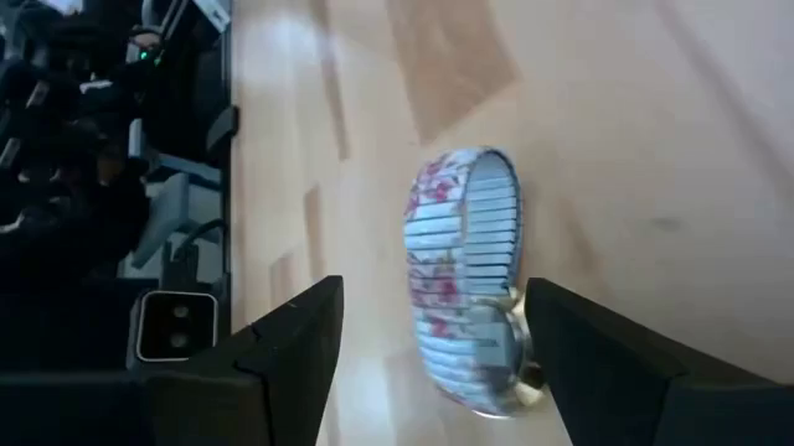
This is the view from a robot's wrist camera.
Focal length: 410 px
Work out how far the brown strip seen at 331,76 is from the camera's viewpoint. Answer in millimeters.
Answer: 231 mm
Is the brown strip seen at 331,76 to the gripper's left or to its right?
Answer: left
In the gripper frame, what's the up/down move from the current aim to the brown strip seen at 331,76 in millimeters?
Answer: 55 mm up
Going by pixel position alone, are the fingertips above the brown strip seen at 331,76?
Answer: no
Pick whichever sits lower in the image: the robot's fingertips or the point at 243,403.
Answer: the point at 243,403
